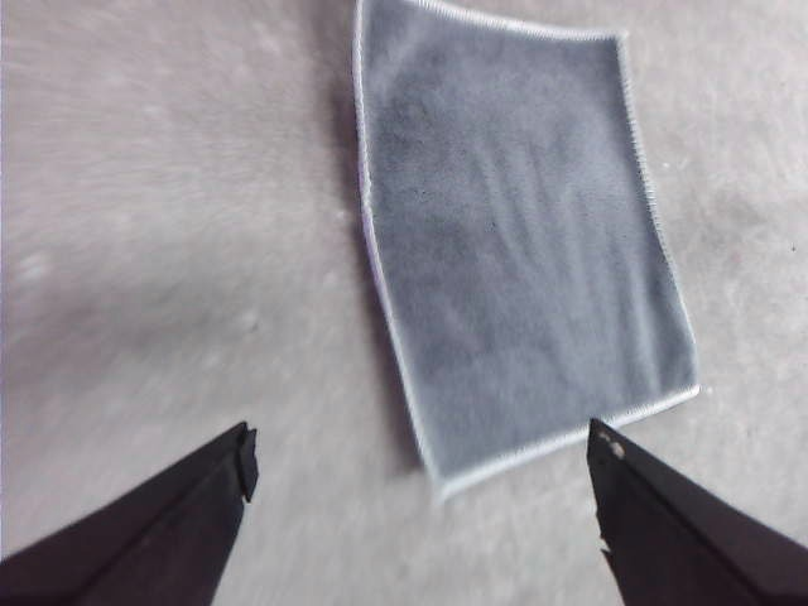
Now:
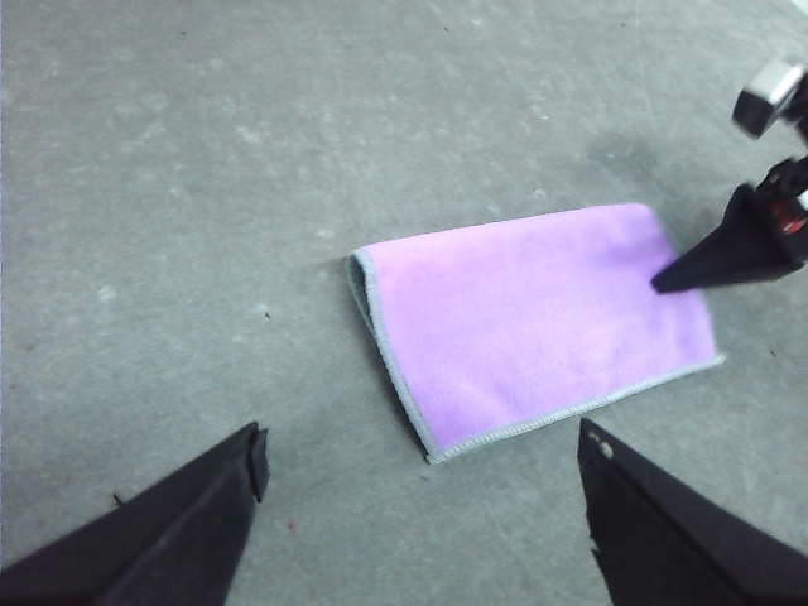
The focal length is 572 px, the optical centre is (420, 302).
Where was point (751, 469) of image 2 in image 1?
hidden
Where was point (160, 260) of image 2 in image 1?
[118, 224]
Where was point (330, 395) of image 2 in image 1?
[315, 451]
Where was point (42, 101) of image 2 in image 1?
out of view
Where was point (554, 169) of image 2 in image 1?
[609, 173]
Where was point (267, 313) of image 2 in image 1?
[254, 326]
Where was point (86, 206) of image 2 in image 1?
[15, 112]
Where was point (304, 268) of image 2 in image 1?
[310, 265]
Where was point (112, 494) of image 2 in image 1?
hidden
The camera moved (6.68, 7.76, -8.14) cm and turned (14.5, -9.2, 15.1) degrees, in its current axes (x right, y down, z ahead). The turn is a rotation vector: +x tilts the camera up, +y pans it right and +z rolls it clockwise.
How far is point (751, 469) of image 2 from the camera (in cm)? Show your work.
Match in image 1: hidden, so can't triangulate
Estimated depth ≈ 35.7 cm
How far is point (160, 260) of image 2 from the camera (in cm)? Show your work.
Match in image 1: (118, 224)
Lens distortion: small
Corrected for the turn = (118, 224) rotated by (-14.5, 9.2, -15.1) degrees = (233, 434)
Disparity in y = 434 - 260 = 174 px
Pixels from centre = 434 - 302 = 132 px
Depth = (focal length * move down - pixels from centre * move ahead) / disparity = (572 * 7.76 - 132 * (-8.14)) / 174 = (4438.72 - (-1074.48)) / 174 = 5513.2 / 174 = 31.7 cm
